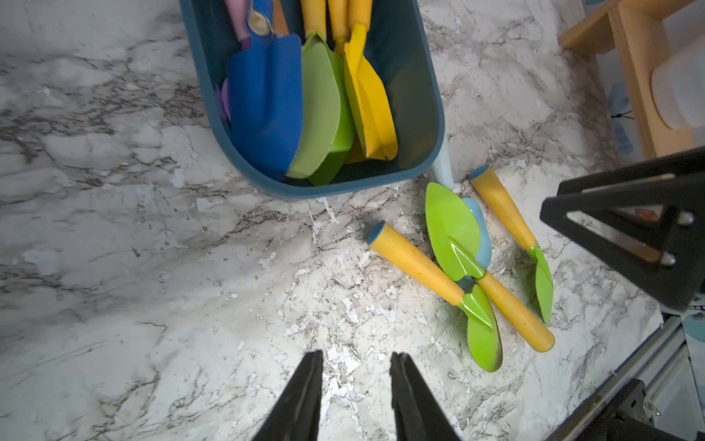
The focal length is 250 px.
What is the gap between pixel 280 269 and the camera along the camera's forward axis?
19.8 centimetres

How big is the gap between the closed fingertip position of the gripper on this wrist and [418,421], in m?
0.04

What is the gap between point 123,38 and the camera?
17.3 centimetres

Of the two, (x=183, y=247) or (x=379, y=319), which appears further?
(x=379, y=319)

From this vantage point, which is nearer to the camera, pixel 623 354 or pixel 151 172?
pixel 151 172

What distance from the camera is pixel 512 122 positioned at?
1.115 ft

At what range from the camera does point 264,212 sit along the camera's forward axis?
198mm

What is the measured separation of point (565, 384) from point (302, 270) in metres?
0.38

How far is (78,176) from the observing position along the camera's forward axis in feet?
0.51

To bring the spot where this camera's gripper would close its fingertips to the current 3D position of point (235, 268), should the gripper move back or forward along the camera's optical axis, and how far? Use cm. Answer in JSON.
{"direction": "forward", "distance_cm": 9.0}

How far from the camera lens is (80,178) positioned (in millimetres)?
156

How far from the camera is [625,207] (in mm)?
129

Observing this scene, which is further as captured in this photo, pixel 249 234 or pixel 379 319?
pixel 379 319

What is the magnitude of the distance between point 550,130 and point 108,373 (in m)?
0.55

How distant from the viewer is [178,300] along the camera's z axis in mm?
170

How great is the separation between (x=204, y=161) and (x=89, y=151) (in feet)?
0.21

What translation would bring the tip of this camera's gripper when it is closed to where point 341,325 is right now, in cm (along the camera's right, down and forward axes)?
(-1.2, 3.1, 11.9)

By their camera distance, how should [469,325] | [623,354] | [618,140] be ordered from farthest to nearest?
[618,140]
[623,354]
[469,325]

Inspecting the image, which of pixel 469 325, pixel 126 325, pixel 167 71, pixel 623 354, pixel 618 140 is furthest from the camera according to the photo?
pixel 618 140

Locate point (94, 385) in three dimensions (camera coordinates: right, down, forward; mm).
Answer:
(-158, 91, 149)

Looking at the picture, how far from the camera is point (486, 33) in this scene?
33.9cm

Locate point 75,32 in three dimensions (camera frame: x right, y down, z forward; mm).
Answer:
(-185, -119, 163)

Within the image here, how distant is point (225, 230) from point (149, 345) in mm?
83

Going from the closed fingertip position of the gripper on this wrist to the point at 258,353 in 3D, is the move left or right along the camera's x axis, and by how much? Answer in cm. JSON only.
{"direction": "left", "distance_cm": 7.3}

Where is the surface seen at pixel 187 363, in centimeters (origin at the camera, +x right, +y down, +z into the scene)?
(-11.4, 8.8, 16.8)

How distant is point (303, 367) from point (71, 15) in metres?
0.26

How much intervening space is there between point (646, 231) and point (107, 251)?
0.35 metres
